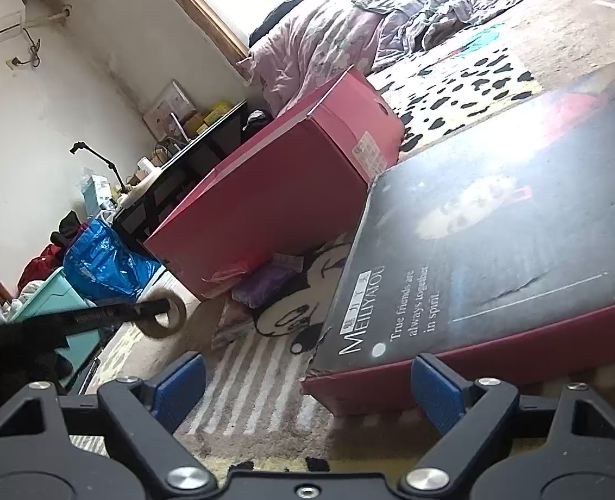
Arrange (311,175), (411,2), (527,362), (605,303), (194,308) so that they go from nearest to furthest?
(605,303)
(527,362)
(311,175)
(194,308)
(411,2)

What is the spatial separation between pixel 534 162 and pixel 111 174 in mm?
2218

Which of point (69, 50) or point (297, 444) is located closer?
point (297, 444)

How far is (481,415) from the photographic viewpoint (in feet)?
0.242

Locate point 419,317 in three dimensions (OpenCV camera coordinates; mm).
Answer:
(50, 30, 176)

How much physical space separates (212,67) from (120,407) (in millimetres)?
2279

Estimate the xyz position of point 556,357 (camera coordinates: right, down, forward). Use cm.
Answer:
(9.3, 3.9, 12.6)

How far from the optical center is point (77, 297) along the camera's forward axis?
4.146 feet

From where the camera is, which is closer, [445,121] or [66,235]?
[445,121]

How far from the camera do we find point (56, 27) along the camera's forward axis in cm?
201.6

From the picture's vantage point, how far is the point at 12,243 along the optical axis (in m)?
1.514

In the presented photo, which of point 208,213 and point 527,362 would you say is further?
point 208,213

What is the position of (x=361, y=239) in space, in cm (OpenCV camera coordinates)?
(3.6, -0.7, 27.4)

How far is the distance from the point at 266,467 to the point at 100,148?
2284 mm

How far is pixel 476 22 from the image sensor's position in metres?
0.798

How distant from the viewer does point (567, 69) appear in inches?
12.58

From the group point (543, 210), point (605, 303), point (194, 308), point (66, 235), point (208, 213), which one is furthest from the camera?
point (66, 235)

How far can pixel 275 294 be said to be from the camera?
36.6 cm

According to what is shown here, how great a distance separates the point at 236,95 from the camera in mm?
2107

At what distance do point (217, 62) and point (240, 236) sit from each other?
1.940 m

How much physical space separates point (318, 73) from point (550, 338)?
1.332m

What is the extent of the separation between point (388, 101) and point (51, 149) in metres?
1.895

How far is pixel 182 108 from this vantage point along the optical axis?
221.8 centimetres
